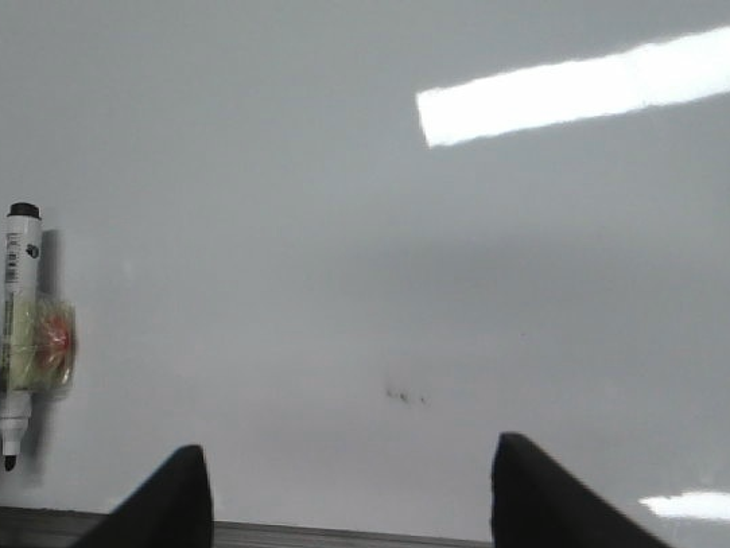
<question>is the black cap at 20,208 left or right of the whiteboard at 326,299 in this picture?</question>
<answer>left</answer>
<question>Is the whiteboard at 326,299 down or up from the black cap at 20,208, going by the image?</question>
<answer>down</answer>
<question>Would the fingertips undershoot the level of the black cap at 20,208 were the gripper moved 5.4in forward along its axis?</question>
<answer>yes</answer>
